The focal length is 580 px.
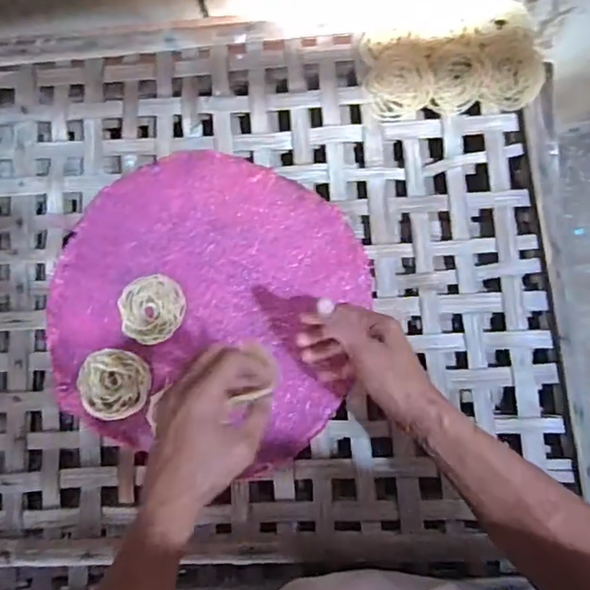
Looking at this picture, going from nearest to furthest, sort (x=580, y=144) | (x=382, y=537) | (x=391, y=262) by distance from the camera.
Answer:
(x=382, y=537) → (x=391, y=262) → (x=580, y=144)

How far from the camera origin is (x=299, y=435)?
59.5 centimetres

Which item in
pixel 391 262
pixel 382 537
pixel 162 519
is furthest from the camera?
pixel 391 262

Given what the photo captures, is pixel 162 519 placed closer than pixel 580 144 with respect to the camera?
Yes

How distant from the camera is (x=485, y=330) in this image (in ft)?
1.967

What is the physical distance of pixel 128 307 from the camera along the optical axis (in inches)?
24.73

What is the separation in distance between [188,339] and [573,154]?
1.199 meters

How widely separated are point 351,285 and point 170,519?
1.003 ft

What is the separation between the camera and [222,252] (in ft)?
2.097

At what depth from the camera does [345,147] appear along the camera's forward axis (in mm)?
651

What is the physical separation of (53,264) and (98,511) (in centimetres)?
27.2

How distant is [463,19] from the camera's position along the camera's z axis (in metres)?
0.639

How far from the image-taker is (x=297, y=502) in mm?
585

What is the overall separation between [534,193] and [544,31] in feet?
1.715

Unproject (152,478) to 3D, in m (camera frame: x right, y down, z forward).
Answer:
(-0.103, 0.133, 0.415)

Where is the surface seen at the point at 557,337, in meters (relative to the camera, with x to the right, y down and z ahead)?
(0.264, 0.043, 0.576)

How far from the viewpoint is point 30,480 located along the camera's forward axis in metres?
0.606

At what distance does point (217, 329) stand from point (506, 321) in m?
0.305

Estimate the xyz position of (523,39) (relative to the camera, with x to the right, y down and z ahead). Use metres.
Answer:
(0.251, -0.281, 0.631)

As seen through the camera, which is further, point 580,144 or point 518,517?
point 580,144

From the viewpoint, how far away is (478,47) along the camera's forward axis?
2.082 ft

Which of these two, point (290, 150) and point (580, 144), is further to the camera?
point (580, 144)

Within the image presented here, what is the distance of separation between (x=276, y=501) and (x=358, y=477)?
8.7cm
